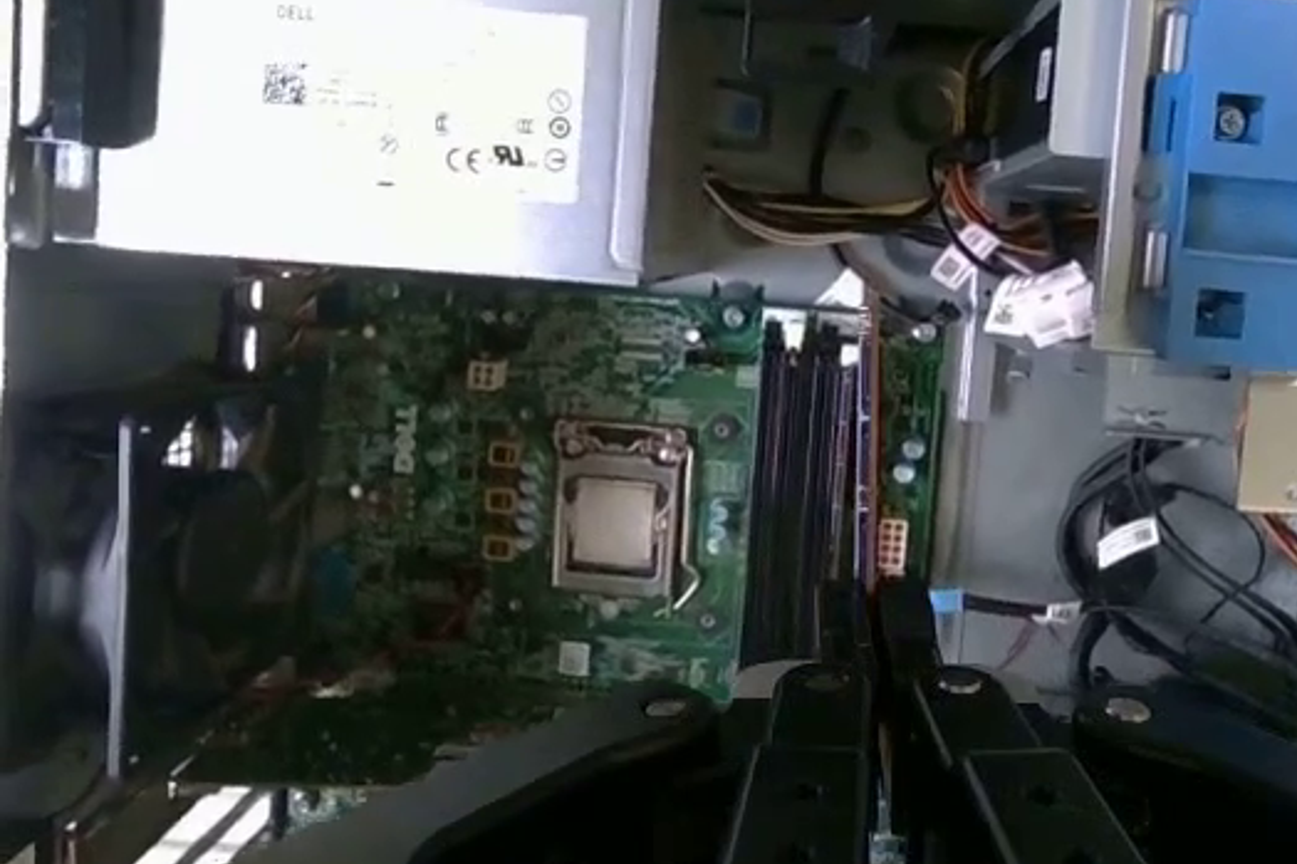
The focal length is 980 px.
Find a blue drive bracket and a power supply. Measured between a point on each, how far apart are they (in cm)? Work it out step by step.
Blue drive bracket: pixel (1251, 172), depth ≈ 21.3 cm
Power supply: pixel (372, 95), depth ≈ 22.5 cm
Offset in the image plane ≈ 19.8 cm
Depth offset = 22.5 − 21.3 = 1.2 cm
Distance = √(offset in the image plane² + depth offset²) = √(19.8² + 1.2²) = 19.8 cm
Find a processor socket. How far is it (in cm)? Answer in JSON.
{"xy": [607, 518], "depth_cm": 37.1}
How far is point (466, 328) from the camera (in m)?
0.372
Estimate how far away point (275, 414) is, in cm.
30.0
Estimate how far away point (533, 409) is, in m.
0.374
